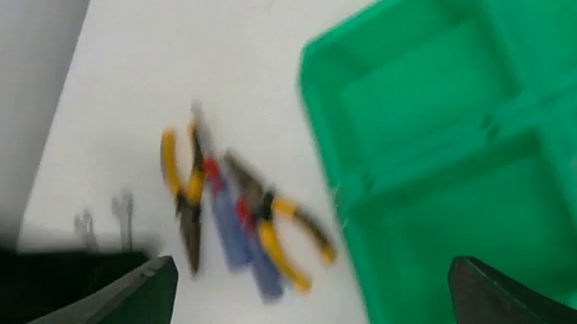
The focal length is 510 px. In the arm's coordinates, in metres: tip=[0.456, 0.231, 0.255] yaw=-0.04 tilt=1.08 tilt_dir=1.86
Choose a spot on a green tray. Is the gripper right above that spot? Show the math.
Green tray: pixel (472, 140)
Going straight down, the gripper lands at: (498, 262)
Error right in the picture ≈ 0.004 m
Error up in the picture ≈ 0.077 m
Picture right, in the arm's axes = (cos(yaw), sin(yaw)) = (cos(-0.04), sin(-0.04)) = (0.999, -0.040)
Picture up, in the arm's axes = (-sin(yaw), cos(yaw)) = (0.040, 0.999)
Move = error right × picture right + error up × picture up = 0.004 × (0.999, -0.040) + 0.077 × (0.040, 0.999) = (0.007, 0.077) m
Goal = tip + move = (0.456, 0.231) + (0.007, 0.077) = (0.463, 0.308) m
Length of the move = √(0.007² + 0.077²) = 0.077 m
Lined up (within 0.02 m)? 0.077 ≥ 0.02, so no
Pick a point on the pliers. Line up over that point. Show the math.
Pliers: pixel (264, 204)
Going straight down, the gripper lands at: (498, 262)
Error right in the picture ≈ -0.205 m
Error up in the picture ≈ 0.057 m
Picture right, in the arm's axes = (cos(yaw), sin(yaw)) = (cos(-0.04), sin(-0.04)) = (0.999, -0.040)
Picture up, in the arm's axes = (-sin(yaw), cos(yaw)) = (0.040, 0.999)
Move = error right × picture right + error up × picture up = -0.205 × (0.999, -0.040) + 0.057 × (0.040, 0.999) = (-0.203, 0.065) m
Goal = tip + move = (0.456, 0.231) + (-0.203, 0.065) = (0.253, 0.296) m
Length of the move = √((-0.203)² + 0.065²) = 0.213 m
Lined up to begin with (within 0.02 m)? 0.213 ≥ 0.02, so no
